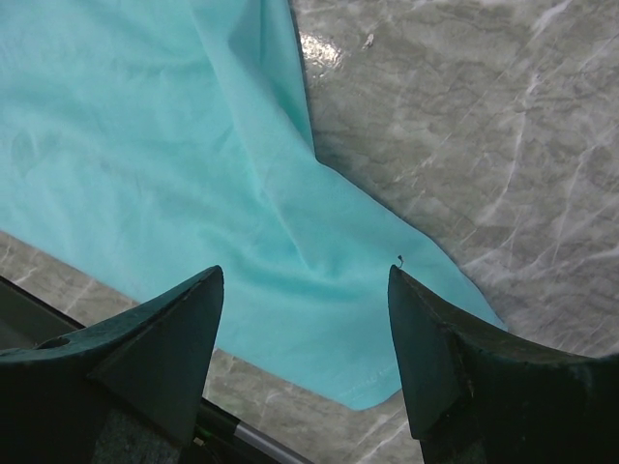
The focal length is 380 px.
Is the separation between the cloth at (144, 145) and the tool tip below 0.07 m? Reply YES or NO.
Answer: NO
